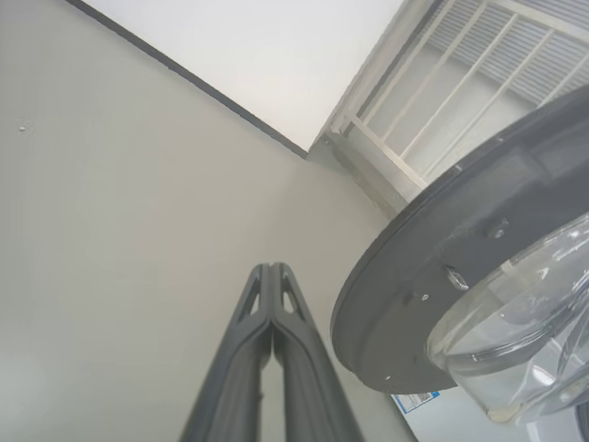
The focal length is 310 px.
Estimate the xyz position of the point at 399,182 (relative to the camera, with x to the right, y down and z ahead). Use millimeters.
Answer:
(482, -176, 1480)

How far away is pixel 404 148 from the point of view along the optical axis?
57.72 inches

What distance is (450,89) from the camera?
1.311m

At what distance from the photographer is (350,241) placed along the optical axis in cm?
109.9

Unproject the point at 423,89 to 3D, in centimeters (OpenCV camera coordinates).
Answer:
(56.7, -58.1, 139.6)

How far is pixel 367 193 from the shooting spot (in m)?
1.503

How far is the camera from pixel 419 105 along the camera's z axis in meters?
1.410

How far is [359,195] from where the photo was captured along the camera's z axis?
148.3 cm

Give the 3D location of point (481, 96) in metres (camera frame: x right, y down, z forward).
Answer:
(0.723, -0.480, 1.226)

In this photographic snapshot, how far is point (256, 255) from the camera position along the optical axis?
808 millimetres

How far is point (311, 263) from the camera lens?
0.880 meters

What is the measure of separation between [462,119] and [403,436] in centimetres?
116.1

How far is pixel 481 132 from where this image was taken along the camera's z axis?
123.2cm
